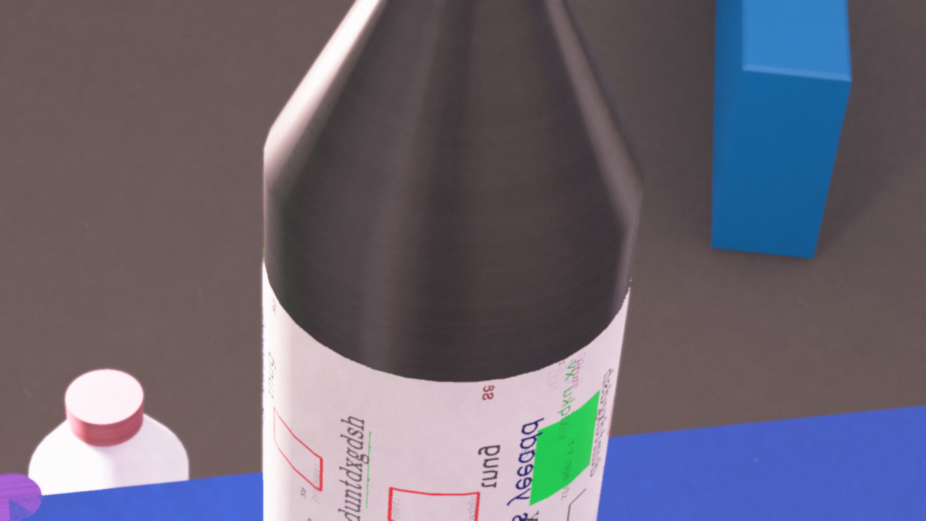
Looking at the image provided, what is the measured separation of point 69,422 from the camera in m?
0.874

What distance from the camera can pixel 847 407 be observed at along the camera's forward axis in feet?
6.591

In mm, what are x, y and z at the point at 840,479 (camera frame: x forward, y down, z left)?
(557, 55, -95)

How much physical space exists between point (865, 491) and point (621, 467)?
0.202 ft

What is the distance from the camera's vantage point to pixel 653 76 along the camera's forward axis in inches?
93.48

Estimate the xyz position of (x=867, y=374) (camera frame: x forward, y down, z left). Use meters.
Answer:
(2.043, 0.106, -0.375)

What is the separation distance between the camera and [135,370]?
199.1cm

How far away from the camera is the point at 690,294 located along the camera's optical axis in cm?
211.3

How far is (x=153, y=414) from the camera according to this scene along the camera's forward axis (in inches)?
76.81

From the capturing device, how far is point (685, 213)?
220.3cm

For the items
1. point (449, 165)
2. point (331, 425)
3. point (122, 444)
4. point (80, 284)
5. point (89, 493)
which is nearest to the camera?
point (449, 165)

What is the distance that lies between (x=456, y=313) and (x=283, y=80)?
6.474 feet

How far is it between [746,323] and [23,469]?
684 millimetres

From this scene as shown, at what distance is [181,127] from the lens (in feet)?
7.415

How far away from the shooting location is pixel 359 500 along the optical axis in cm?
41.2

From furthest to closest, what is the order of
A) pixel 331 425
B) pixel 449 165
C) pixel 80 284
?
pixel 80 284, pixel 331 425, pixel 449 165

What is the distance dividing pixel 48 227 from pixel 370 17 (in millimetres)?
1803

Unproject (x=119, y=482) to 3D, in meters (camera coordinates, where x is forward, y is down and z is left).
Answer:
(0.875, 0.088, 0.136)

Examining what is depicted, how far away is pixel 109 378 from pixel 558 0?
1.775 ft

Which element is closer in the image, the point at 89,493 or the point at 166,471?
the point at 89,493

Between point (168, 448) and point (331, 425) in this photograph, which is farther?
point (168, 448)
